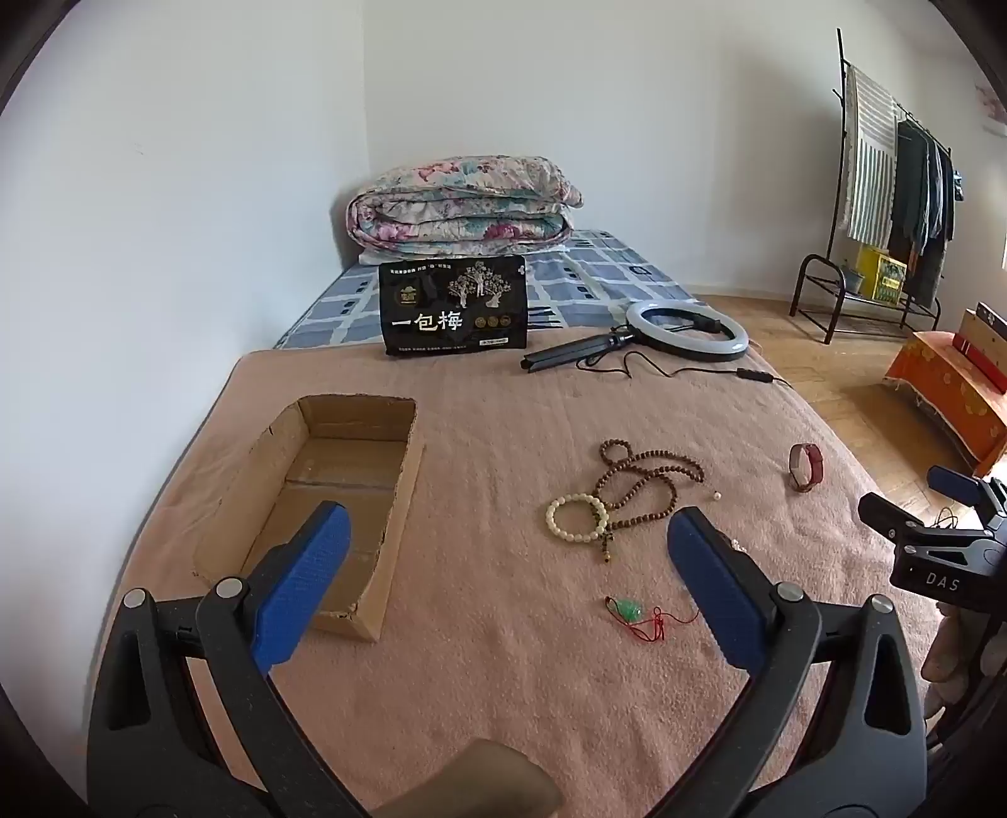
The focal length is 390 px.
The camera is 11.9 inches above the bed.
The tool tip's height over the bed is 7.9 inches.
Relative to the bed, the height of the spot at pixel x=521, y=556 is 0.0 inches.
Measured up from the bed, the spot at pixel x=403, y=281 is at 5.1 inches.
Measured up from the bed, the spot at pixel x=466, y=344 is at 1.0 inches.
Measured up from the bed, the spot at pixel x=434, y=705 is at 0.0 inches.
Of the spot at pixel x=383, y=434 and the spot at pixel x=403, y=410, the spot at pixel x=403, y=410 is higher.
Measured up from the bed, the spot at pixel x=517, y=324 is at 1.9 inches.
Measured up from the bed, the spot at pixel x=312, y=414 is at 1.7 inches.
